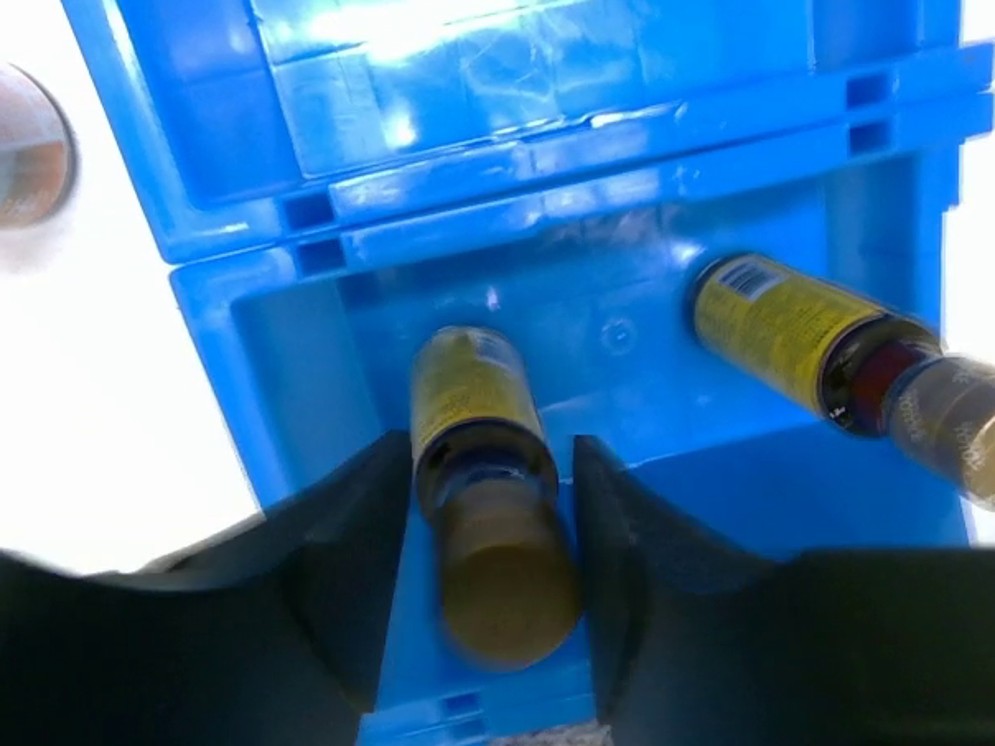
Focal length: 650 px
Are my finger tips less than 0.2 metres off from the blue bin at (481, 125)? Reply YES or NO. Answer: YES
